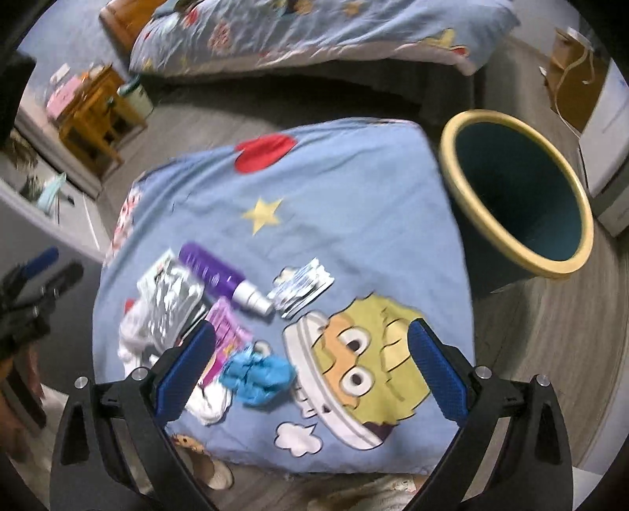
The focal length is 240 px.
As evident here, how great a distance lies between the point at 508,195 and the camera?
335mm

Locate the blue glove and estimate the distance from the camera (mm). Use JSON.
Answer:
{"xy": [256, 377], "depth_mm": 176}

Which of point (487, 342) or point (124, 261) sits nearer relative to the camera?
point (124, 261)

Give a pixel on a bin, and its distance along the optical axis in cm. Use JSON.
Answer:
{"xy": [515, 196], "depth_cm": 32.2}

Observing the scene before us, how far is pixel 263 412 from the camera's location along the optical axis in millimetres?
192

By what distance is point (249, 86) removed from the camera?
84.5 centimetres

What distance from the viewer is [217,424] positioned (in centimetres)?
18.7

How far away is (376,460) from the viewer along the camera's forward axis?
0.154 meters

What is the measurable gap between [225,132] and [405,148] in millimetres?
713

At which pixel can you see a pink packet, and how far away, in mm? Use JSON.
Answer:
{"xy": [228, 326], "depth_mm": 216}

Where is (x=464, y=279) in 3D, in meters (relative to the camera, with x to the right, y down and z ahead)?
(0.149, 0.022, 0.202)

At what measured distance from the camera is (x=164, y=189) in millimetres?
321

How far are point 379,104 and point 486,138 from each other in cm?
49.0

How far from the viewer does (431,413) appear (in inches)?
6.39

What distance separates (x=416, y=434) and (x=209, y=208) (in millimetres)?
350

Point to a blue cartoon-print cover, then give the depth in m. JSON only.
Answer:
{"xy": [353, 188], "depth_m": 0.264}

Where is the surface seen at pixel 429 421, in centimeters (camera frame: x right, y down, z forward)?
(10.6, 14.6, 16.0)

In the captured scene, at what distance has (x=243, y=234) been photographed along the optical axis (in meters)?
0.274

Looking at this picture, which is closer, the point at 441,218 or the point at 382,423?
the point at 382,423

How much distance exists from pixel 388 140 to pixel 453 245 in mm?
159

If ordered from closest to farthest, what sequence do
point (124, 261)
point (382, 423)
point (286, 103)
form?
point (382, 423) < point (124, 261) < point (286, 103)

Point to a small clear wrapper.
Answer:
[303, 287]

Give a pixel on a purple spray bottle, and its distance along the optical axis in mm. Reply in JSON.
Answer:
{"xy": [220, 271], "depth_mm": 232}
